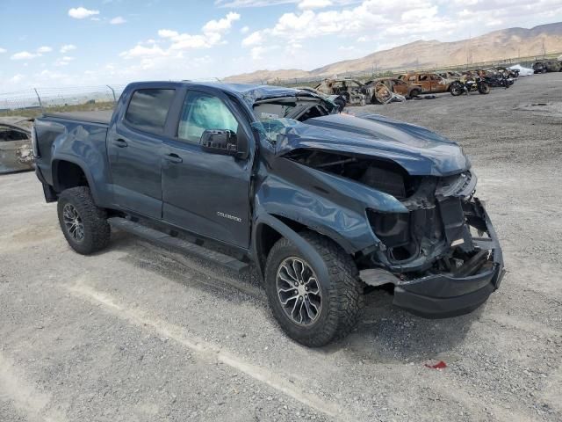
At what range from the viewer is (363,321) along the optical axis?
3863 mm

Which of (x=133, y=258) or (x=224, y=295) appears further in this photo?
(x=133, y=258)

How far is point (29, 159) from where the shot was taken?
11.7 metres

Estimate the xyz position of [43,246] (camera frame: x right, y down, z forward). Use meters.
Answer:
(-3.03, 0.45, 6.07)

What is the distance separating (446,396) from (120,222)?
144 inches

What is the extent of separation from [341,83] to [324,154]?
25341 millimetres

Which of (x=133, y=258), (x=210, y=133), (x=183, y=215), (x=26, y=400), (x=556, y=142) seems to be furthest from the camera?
(x=556, y=142)

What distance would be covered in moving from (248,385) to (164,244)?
187 cm

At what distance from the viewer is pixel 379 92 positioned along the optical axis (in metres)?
27.1

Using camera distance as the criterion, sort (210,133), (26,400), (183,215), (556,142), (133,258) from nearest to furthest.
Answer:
1. (26,400)
2. (210,133)
3. (183,215)
4. (133,258)
5. (556,142)

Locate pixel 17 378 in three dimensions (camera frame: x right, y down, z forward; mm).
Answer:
(-1865, 1182, 3363)

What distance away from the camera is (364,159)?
3525mm

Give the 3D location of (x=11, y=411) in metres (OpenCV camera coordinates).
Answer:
(-1.72, 1.27, 3.04)

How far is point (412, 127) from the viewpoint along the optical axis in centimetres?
413

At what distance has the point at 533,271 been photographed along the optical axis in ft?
14.9

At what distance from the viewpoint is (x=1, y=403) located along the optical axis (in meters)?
3.12

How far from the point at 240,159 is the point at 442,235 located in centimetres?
165

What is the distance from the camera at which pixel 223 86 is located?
4.26 metres

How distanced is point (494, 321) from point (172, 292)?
2840 millimetres

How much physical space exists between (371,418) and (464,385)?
2.25 ft

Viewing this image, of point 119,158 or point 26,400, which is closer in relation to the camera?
point 26,400

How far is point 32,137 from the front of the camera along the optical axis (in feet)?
19.5

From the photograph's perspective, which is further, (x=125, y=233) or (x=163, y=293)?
(x=125, y=233)
